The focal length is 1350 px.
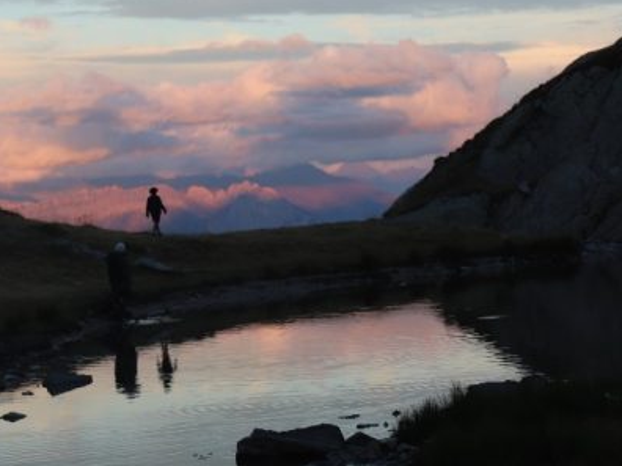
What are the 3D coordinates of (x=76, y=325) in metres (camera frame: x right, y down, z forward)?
(-10.55, 4.18, 61.53)

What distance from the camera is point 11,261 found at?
76.9 m

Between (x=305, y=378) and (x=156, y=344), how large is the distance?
13579 mm

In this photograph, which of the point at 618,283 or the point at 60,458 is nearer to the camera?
the point at 60,458

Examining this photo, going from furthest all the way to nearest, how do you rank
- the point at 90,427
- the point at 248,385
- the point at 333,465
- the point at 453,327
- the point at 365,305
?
the point at 365,305, the point at 453,327, the point at 248,385, the point at 90,427, the point at 333,465

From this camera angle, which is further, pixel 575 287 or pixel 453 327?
pixel 575 287

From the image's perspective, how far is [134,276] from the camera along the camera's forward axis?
249 feet

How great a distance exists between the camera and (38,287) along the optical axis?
2785 inches

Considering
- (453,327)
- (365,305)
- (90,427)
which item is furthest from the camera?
(365,305)

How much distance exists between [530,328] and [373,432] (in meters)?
20.9

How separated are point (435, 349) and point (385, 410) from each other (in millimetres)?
12348

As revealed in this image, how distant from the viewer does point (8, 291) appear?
6799 cm

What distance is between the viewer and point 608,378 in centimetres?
2995

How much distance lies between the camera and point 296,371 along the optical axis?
1771 inches

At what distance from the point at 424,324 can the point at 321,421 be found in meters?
22.2

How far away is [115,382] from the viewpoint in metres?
44.6

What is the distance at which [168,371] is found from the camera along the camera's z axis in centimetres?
4650

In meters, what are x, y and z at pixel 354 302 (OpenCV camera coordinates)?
(2.27, 3.63, 70.75)

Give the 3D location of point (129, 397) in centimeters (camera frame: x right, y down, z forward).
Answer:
(-540, 492, 4062)

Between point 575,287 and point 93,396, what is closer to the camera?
point 93,396

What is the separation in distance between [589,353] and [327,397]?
977cm

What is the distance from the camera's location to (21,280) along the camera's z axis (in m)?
72.2

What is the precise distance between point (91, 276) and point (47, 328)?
17579 mm
